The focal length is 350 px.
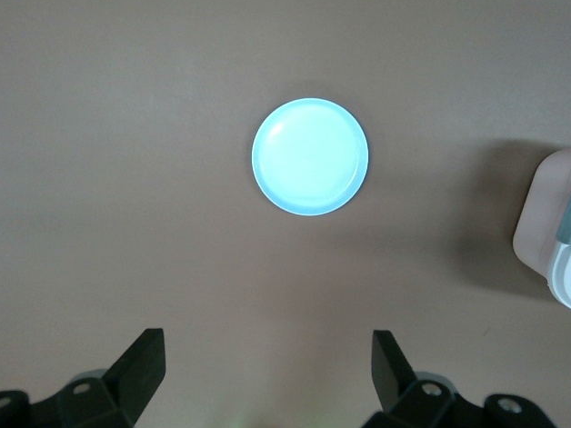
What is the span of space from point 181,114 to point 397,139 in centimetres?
35.5

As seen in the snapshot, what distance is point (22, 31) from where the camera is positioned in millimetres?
565

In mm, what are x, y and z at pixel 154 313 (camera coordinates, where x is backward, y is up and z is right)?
(-653, -184, -243)

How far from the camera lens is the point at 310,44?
1.792ft

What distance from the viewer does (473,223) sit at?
0.589 meters

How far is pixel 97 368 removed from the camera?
682mm

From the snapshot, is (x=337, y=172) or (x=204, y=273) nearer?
(x=337, y=172)

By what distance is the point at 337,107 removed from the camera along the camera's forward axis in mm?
547

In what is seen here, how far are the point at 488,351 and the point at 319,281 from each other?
1.113 ft

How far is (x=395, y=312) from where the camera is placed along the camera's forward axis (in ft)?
2.062

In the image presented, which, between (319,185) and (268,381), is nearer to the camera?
(319,185)

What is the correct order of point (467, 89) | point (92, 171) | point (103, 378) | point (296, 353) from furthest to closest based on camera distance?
point (296, 353) → point (92, 171) → point (467, 89) → point (103, 378)

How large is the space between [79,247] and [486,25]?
0.767 metres

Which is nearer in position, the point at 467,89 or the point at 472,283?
the point at 467,89

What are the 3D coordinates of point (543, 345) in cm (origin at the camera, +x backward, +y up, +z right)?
(-62.6, -23.9, 46.8)

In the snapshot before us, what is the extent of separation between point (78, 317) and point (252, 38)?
589mm

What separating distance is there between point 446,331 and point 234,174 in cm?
47.2

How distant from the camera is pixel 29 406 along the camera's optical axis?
0.102 metres

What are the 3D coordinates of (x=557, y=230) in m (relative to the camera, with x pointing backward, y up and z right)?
(-0.442, -0.021, 0.349)

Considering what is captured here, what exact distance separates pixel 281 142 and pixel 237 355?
40.3 centimetres

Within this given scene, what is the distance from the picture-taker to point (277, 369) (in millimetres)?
664

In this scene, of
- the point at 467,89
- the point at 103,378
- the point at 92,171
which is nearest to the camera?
the point at 103,378

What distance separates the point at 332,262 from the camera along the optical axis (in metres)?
0.616
